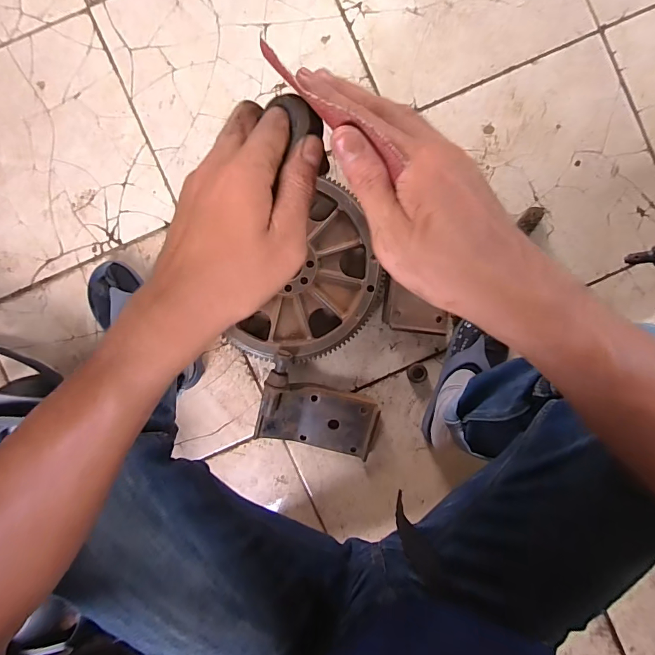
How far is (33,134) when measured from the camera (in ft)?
2.323

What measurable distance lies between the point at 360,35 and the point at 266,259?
701mm

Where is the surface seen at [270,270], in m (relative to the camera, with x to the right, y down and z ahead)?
(-0.029, -0.029, 0.205)

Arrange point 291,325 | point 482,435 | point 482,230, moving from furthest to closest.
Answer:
point 291,325 > point 482,435 > point 482,230

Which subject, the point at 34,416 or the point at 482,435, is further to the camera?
the point at 482,435

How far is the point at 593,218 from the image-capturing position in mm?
723

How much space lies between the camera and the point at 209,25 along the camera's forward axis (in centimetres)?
71.1

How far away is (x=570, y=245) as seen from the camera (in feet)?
2.369

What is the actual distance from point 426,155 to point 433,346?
1.864 feet

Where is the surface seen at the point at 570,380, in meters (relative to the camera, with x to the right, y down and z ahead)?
(0.128, 0.028, 0.212)

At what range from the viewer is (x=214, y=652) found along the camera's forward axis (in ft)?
1.004

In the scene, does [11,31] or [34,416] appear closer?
[34,416]

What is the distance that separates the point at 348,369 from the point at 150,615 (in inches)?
19.31

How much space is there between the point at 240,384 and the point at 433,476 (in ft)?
1.243

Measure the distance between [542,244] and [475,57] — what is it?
0.349 meters

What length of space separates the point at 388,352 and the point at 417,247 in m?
0.535

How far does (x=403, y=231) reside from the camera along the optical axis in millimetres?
195

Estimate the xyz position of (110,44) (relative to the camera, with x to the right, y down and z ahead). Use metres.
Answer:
(-0.382, -0.499, 0.711)

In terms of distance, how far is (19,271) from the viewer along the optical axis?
0.711 m

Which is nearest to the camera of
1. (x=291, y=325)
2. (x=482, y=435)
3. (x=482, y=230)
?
(x=482, y=230)

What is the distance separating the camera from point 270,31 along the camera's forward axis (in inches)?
27.73

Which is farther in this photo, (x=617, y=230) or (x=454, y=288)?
(x=617, y=230)

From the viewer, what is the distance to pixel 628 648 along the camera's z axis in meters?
0.721
